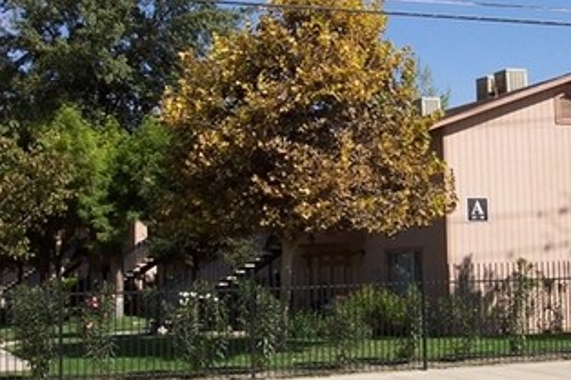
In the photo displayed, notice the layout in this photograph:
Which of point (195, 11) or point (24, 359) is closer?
point (24, 359)

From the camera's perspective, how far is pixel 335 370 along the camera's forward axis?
63.6ft

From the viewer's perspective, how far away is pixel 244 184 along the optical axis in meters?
22.1

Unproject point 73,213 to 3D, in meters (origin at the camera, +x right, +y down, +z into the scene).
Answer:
(-6.98, 0.77, 36.82)

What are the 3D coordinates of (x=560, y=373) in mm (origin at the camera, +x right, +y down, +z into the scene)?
(4584, 3056, 18348)

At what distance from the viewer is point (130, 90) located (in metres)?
42.4

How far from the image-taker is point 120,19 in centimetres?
3945

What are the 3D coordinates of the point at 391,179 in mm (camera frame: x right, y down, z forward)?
(2176, -224, 22576)

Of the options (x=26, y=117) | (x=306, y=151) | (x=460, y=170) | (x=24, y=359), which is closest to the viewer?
(x=24, y=359)

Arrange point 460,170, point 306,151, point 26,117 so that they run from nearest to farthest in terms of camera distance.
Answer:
point 306,151 → point 460,170 → point 26,117

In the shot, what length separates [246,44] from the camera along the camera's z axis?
22460 millimetres

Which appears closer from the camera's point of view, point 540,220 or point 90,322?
point 90,322

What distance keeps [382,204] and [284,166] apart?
2.18 metres

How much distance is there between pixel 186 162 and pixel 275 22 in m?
3.38

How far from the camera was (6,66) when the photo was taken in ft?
132

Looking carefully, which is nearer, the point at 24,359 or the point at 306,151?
the point at 24,359

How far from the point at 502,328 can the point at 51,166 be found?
9448 mm

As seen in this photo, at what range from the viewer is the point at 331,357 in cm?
1982

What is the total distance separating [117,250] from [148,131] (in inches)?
216

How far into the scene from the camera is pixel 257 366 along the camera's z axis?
18819mm

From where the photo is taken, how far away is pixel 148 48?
1630 inches

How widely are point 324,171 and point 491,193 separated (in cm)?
801

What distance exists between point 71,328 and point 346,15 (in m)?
8.80
